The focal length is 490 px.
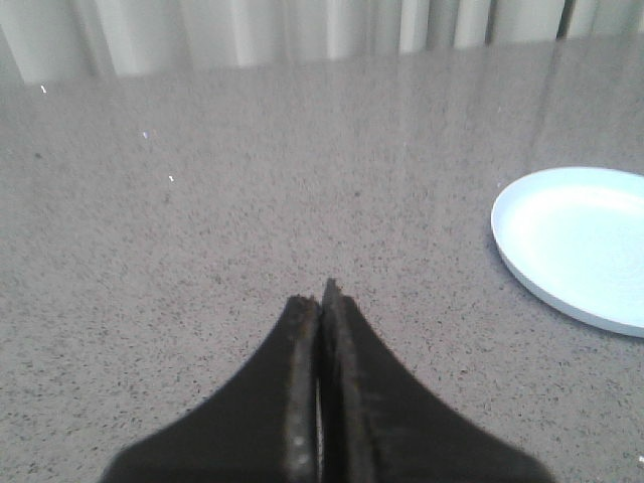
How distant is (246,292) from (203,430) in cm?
31.4

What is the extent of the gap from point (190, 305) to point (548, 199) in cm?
31.6

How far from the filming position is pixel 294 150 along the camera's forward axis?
0.54 meters

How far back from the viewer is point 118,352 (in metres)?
0.34

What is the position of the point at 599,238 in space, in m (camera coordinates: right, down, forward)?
(0.222, 0.016, 0.400)

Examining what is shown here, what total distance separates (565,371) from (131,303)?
0.30 meters

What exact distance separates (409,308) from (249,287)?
0.12m

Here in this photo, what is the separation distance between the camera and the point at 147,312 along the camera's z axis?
0.36 metres

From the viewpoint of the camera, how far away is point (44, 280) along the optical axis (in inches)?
15.52

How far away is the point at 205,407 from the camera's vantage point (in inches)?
2.81

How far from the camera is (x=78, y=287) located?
387 millimetres

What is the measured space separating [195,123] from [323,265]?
0.977 ft

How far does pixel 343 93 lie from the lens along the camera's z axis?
65.0 cm

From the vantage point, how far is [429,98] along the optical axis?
62.5cm

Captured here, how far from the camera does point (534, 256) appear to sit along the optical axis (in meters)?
0.39

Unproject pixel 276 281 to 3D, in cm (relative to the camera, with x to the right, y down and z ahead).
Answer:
(-3.6, 4.8, 38.2)

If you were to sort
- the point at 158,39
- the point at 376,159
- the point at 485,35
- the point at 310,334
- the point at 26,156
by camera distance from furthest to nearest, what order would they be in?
the point at 485,35 > the point at 158,39 > the point at 26,156 > the point at 376,159 > the point at 310,334

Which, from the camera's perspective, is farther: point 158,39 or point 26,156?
point 158,39

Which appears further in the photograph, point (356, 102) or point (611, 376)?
point (356, 102)

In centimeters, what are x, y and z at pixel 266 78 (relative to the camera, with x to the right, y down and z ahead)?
(-8.0, -19.7, 69.5)

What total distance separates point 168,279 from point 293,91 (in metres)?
0.36

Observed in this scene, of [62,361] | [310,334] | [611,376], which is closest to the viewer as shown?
[310,334]

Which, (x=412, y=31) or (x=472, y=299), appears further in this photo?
(x=412, y=31)
